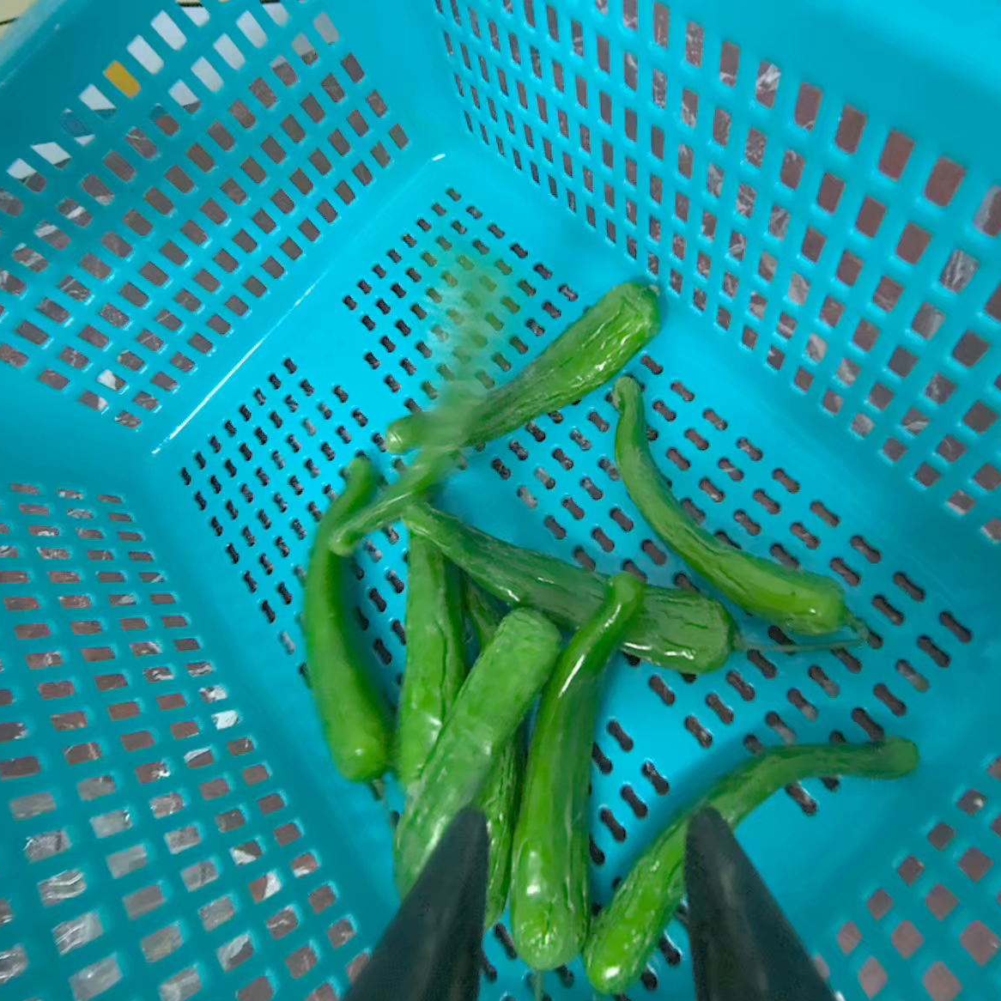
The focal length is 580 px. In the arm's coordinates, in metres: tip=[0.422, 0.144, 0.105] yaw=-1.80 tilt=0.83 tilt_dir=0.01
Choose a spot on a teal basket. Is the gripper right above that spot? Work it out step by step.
Teal basket: at (39, 400)
Where the gripper would land: (654, 786)
Offset right in the image ≈ -0.231 m
Offset up in the image ≈ 0.125 m
Image right, in the arm's axes = (cos(yaw), sin(yaw)) = (cos(-1.80), sin(-1.80)) = (-0.227, -0.974)
Image up, in the arm's axes = (-sin(yaw), cos(yaw)) = (0.974, -0.227)
Move = offset right × image right + offset up × image up = -0.231 × (-0.227, -0.974) + 0.125 × (0.974, -0.227) = (0.174, 0.197) m
Target = tip + move = (0.422, 0.144) + (0.174, 0.197) = (0.596, 0.341) m
Distance to move = √(0.174² + 0.197²) = 0.263 m
Lined up (within 0.02 m)? 0.263 ≥ 0.02, so no
